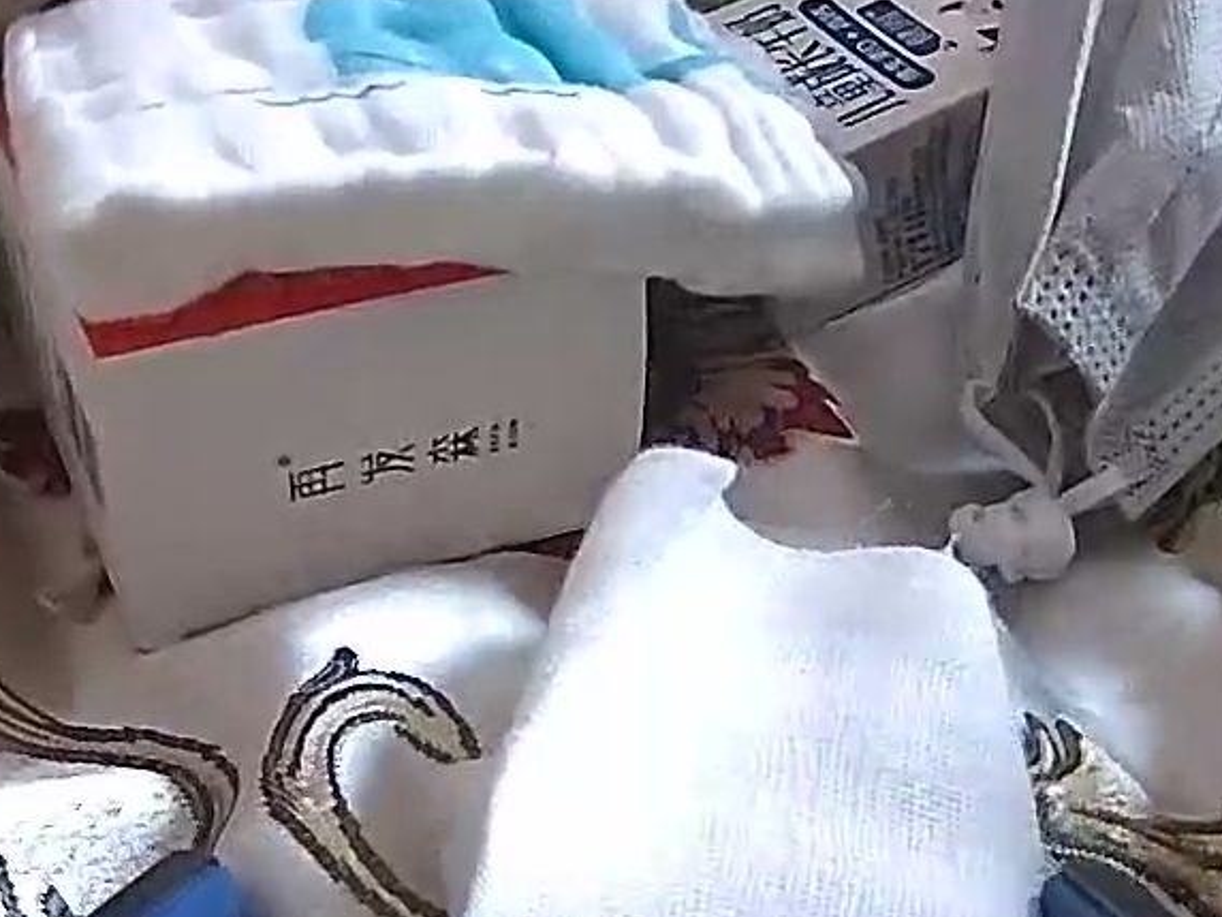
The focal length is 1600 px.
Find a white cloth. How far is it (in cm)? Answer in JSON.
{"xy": [409, 71], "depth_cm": 20.5}
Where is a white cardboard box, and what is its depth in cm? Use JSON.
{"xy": [325, 428], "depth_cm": 20.4}
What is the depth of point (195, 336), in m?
0.190
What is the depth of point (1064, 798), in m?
0.173
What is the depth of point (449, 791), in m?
0.178
